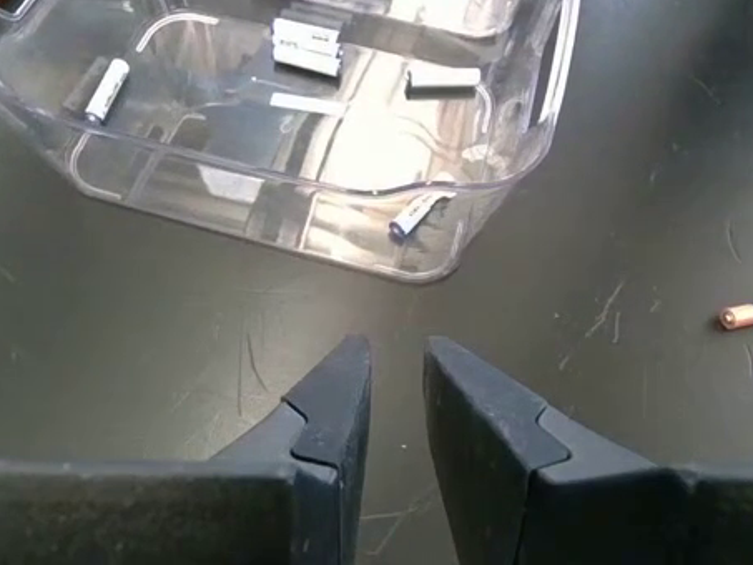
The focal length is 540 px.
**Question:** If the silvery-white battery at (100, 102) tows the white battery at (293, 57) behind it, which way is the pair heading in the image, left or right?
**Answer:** left

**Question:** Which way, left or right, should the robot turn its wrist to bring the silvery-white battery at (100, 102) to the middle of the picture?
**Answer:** left

